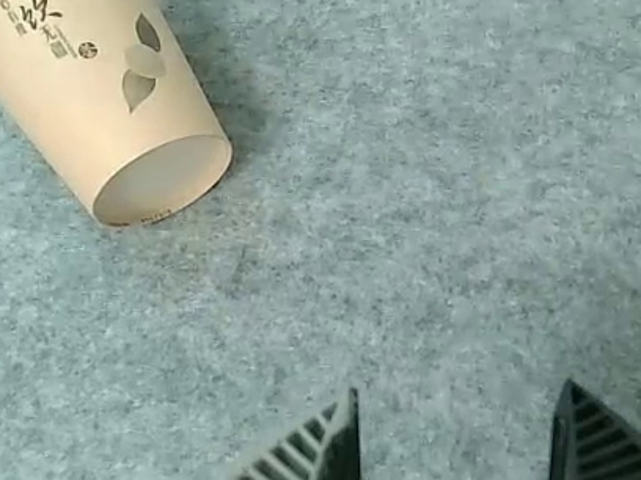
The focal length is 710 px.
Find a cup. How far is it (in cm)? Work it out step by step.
Position in the image: (80, 63)
Endpoints: (19, 124), (157, 7)
Size in the image = √((157 − 19)² + (124 − 7)²) = 181 px
True size ≈ 6.1 cm
Depth = focal length × true size / size in the image = 710 × 6.1 / 181 = 23.9 cm
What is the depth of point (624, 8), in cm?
27.5
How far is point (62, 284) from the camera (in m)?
0.255
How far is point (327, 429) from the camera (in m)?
0.113
